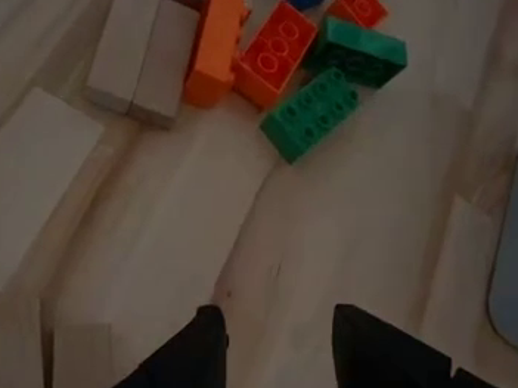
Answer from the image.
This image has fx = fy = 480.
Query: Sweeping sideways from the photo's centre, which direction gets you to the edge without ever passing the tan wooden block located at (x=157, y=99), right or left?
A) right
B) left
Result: A)
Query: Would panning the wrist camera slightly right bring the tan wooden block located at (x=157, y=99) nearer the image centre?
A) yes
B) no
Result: B)
